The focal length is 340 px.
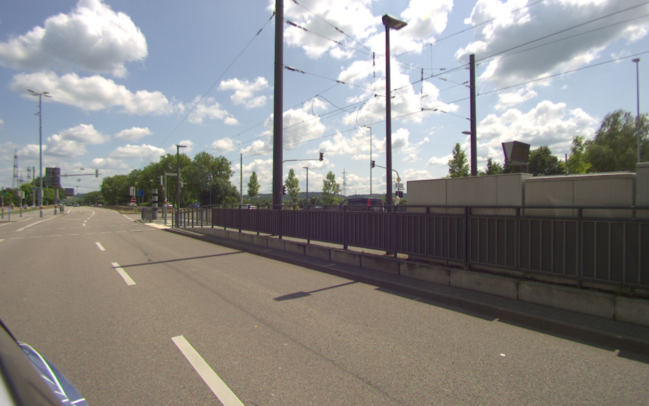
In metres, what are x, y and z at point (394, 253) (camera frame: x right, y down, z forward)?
(1.28, 0.89, 6.26)

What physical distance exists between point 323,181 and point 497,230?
5260cm

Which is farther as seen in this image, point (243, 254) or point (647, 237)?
point (243, 254)

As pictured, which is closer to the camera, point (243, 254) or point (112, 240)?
point (243, 254)

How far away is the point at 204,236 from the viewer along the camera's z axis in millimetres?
14025

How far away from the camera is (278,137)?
35.0 ft

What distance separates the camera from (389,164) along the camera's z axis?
667 cm

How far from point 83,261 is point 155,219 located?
21.1 m

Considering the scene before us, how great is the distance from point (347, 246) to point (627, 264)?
457 cm

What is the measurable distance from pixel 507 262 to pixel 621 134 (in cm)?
5815

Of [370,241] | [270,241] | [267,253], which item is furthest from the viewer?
[270,241]

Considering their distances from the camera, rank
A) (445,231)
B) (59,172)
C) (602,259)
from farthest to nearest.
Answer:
(59,172) → (445,231) → (602,259)

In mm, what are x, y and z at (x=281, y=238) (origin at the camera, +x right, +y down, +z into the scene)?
(-1335, 1056, 10482)

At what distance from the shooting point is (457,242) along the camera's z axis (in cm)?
529

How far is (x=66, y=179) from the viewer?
4596 centimetres

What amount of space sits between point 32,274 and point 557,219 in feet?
32.6

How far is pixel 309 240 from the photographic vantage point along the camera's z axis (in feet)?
27.6

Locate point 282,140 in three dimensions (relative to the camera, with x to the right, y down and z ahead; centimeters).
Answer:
(-134, -193, 1087)

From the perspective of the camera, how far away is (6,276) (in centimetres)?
718

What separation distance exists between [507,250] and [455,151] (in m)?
37.6

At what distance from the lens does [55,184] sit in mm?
45406

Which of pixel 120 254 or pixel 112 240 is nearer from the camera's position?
pixel 120 254

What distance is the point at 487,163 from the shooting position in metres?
65.6
